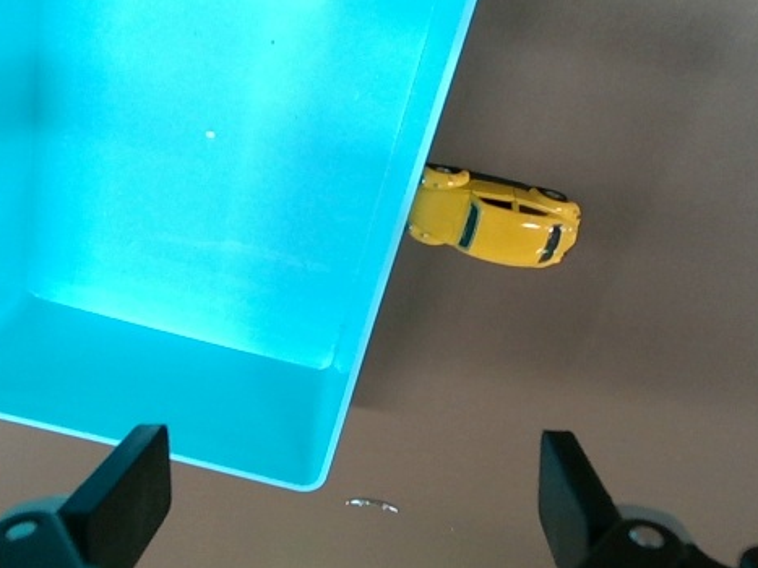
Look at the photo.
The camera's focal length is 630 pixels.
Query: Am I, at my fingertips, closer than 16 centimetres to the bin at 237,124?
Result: no
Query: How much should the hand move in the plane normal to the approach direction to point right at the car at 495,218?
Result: right: 6.7 centimetres and up: 5.0 centimetres
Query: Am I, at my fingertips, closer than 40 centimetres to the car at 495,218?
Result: yes
